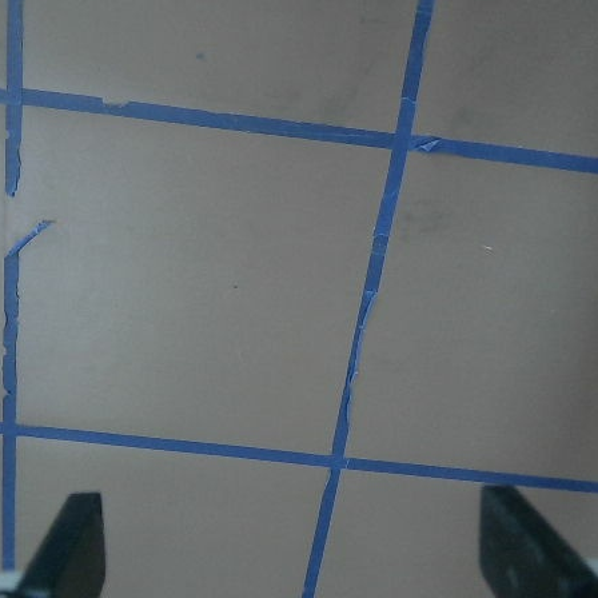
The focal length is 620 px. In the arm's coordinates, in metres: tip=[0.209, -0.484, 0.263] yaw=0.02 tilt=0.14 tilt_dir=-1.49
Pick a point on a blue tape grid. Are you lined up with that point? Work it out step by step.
Blue tape grid: at (12, 96)
Where the gripper would land: (258, 269)
Offset right in the image ≈ -0.150 m
Offset up in the image ≈ 0.115 m
Image right, in the arm's axes = (cos(yaw), sin(yaw)) = (cos(0.02), sin(0.02)) = (1.000, 0.020)
Image up, in the arm's axes = (-sin(yaw), cos(yaw)) = (-0.020, 1.000)
Move = offset right · image right + offset up · image up = -0.150 · (1.000, 0.020) + 0.115 · (-0.020, 1.000) = (-0.152, 0.112) m
Goal = tip + move = (0.209, -0.484) + (-0.152, 0.112) = (0.057, -0.372) m
Distance to move = √((-0.152)² + 0.112²) = 0.189 m
Lined up (within 0.02 m)? 0.189 ≥ 0.02, so no
